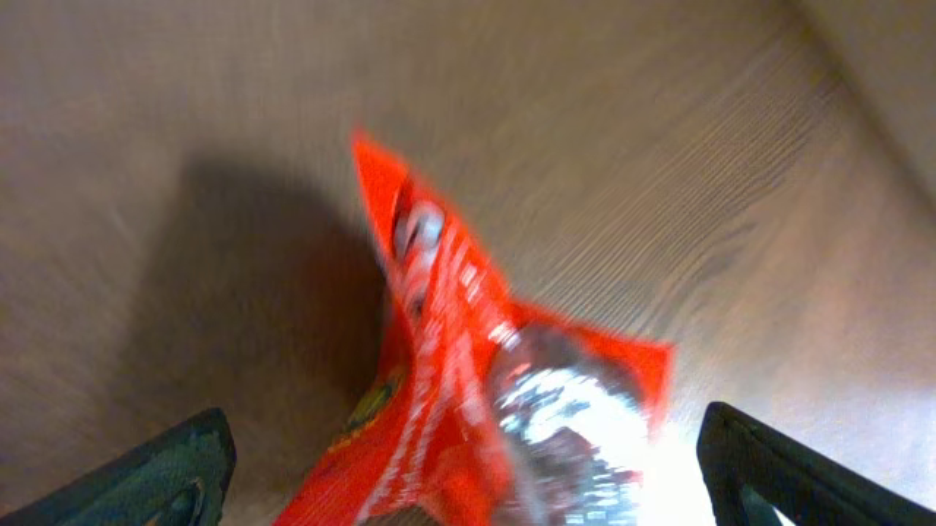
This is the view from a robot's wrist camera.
the red snack pouch lateral offset: 11 mm to the right
fingertips to the red snack pouch along approach axis: 32 mm
